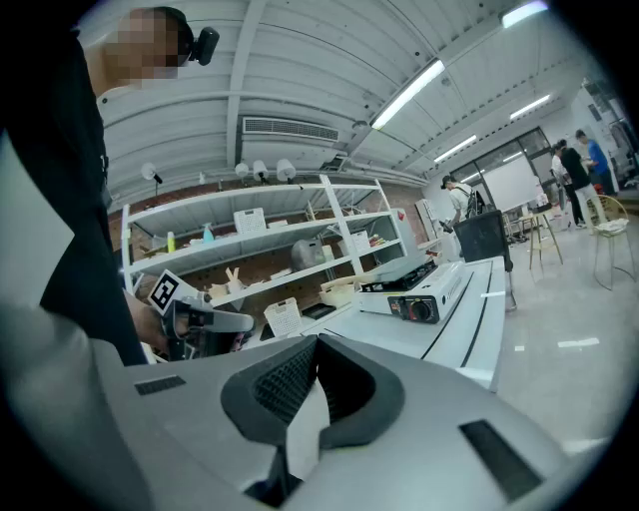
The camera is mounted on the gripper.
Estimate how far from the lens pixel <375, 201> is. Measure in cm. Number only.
272.8
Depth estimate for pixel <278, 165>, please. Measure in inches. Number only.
56.3
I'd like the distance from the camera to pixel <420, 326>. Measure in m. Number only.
0.309
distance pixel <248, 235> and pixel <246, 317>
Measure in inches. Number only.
41.2
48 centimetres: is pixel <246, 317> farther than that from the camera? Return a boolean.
false
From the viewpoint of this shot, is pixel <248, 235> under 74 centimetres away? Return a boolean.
false
